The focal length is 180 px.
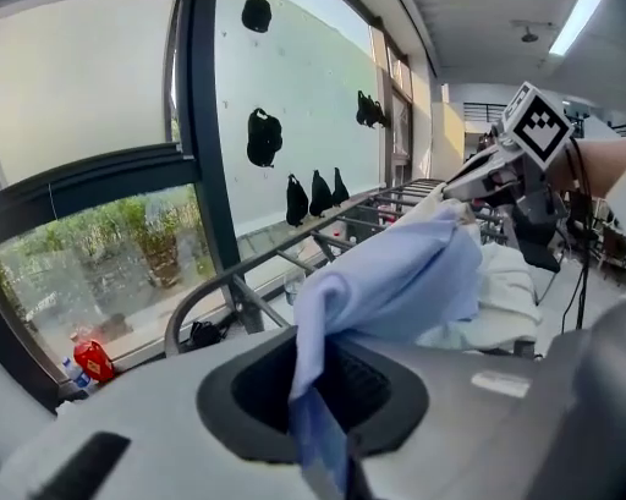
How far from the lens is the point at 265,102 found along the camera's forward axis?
25.01 inches

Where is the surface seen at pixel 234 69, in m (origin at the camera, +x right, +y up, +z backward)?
(-0.295, 0.698, -0.483)

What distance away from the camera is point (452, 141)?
5.817ft

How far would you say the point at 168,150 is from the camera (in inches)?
15.40

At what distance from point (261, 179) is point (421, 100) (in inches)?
99.43

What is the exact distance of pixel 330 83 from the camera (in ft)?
2.871

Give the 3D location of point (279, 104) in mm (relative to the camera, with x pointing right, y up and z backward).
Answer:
(-145, 662, -686)

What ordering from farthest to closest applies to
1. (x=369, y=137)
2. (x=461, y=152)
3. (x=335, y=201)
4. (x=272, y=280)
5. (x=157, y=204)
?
(x=461, y=152) → (x=369, y=137) → (x=335, y=201) → (x=272, y=280) → (x=157, y=204)

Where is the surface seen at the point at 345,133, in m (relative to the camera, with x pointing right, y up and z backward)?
(0.230, 0.782, -1.106)

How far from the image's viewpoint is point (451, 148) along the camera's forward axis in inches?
71.73

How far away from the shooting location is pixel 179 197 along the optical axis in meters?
0.509

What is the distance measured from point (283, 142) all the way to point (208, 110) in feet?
1.319

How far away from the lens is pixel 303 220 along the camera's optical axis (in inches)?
39.64

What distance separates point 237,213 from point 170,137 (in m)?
0.377

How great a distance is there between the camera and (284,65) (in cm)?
62.5

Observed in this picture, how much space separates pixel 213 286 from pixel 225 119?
2.042ft

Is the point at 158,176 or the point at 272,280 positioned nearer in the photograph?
the point at 158,176

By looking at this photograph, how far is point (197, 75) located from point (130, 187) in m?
0.387

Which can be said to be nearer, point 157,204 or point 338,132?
point 157,204

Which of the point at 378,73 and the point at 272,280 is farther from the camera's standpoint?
the point at 378,73

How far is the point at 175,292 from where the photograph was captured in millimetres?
603

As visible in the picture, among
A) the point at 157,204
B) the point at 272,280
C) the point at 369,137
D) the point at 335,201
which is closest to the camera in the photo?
the point at 157,204

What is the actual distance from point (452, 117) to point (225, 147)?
2.620 m
